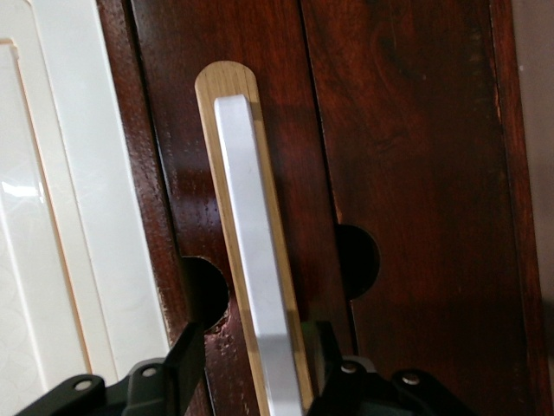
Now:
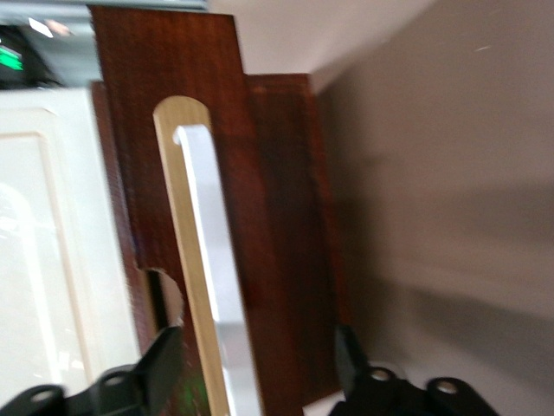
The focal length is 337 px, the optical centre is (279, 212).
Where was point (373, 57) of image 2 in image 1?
out of view
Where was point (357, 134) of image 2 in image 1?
out of view
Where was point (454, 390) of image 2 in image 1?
on the gripper
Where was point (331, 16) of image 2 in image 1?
out of view
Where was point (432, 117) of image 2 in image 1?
out of view
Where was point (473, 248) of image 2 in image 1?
out of view
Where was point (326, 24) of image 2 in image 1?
out of view
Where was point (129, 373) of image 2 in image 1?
on the gripper
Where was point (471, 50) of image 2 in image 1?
out of view
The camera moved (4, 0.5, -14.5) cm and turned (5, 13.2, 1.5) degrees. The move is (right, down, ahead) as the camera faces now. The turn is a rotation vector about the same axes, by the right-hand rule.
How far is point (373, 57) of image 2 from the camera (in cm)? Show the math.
Match in image 1: out of view, so can't triangulate
Estimated depth ≈ 23.9 cm
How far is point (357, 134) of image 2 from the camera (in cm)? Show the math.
Match in image 1: out of view, so can't triangulate
Estimated depth ≈ 27.6 cm
